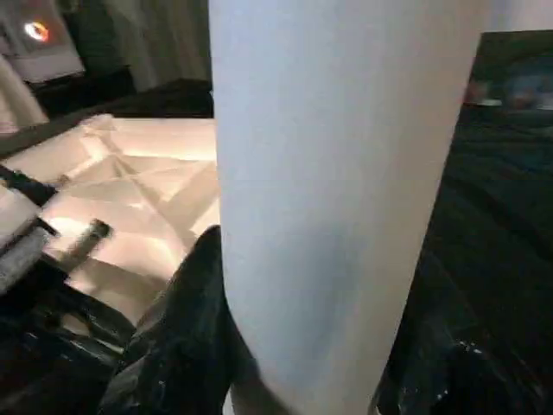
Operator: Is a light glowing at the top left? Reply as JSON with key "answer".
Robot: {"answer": "yes"}
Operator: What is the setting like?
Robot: It is a dim, cluttered space with dark, shiny material in the foreground.
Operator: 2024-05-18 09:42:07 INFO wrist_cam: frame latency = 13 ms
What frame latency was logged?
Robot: 13 ms
Operator: Please compare the surface at (247, 340) and the surface at (18, 353) and say which is nearer to the camera.
Robot: the surface at (247, 340)
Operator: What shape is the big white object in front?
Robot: A cylinder or tube
